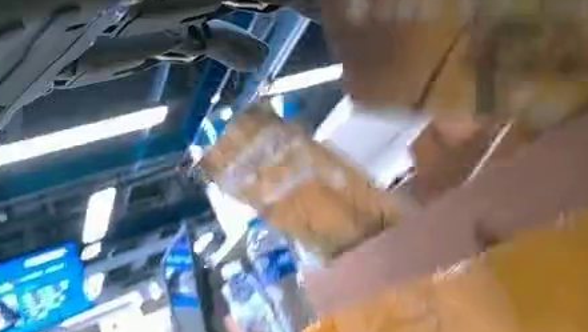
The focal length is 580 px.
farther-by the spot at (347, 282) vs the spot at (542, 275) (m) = 0.067
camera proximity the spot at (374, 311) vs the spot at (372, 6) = spot at (372, 6)
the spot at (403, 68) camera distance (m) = 0.098
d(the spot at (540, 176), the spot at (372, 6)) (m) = 0.043
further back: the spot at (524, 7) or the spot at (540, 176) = spot at (540, 176)
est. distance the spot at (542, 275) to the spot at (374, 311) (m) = 0.066
